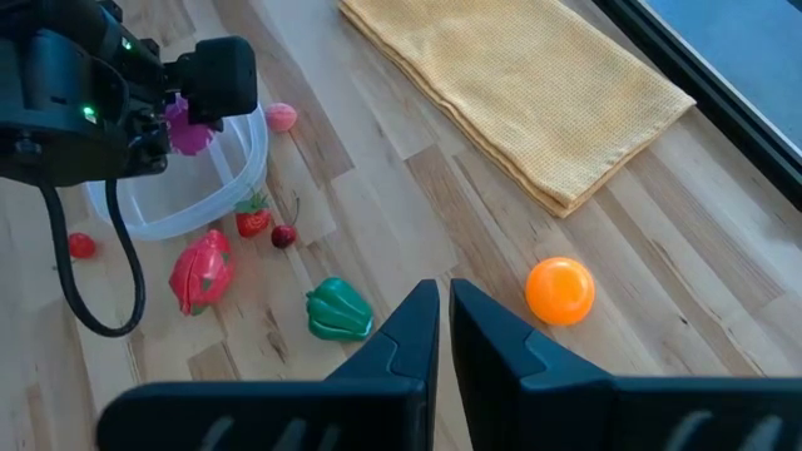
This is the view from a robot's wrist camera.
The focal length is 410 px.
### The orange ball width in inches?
Probably around 2 inches.

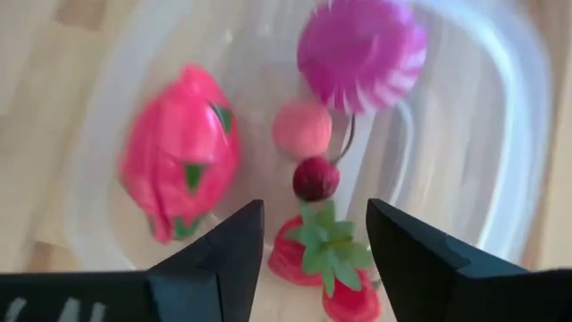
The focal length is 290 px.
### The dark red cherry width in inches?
Probably around 1 inch.

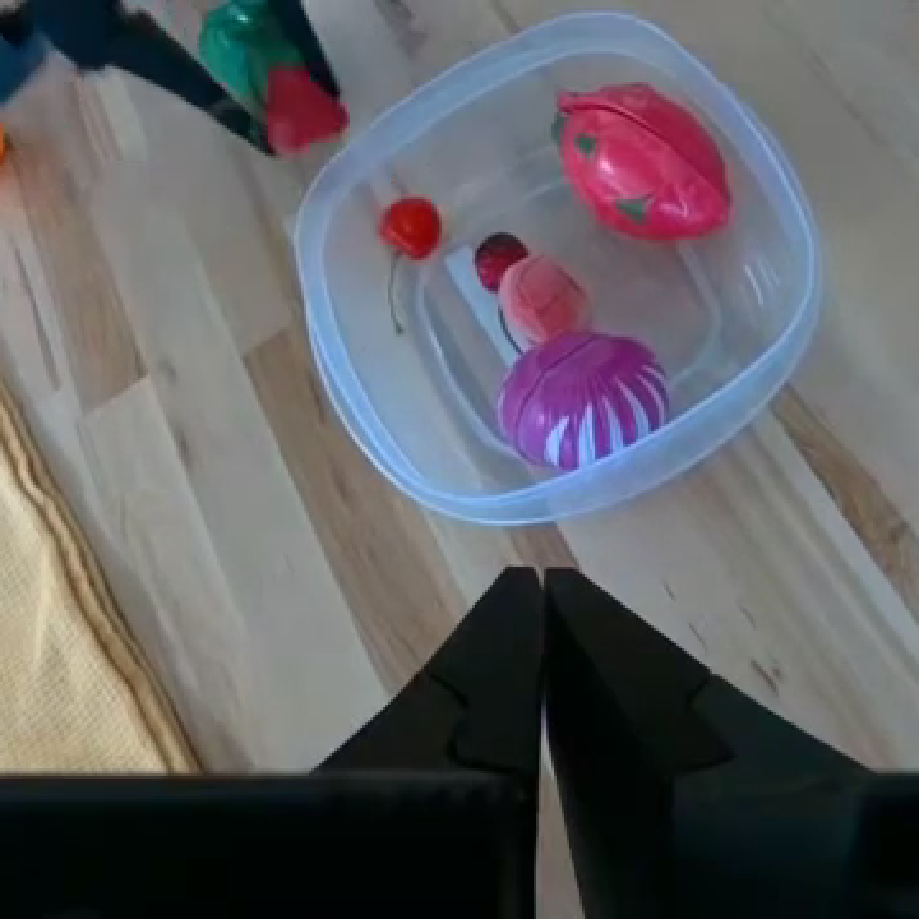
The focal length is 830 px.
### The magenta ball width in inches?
Probably around 2 inches.

